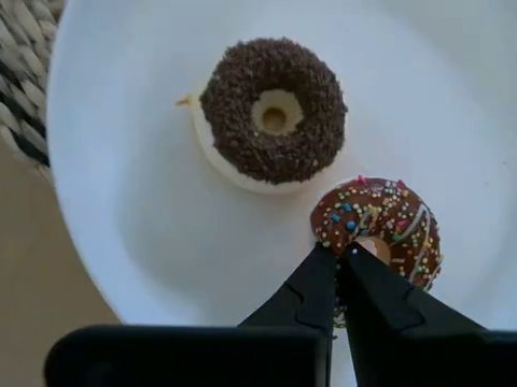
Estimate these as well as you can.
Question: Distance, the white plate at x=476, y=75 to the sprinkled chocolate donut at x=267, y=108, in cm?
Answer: About 9.8 centimeters.

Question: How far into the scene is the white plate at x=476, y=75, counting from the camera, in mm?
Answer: About 147 millimeters.

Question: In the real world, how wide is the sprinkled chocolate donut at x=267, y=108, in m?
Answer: About 0.045 meters.

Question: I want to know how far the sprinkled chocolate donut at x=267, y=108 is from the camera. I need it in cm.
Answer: About 10.7 centimeters.

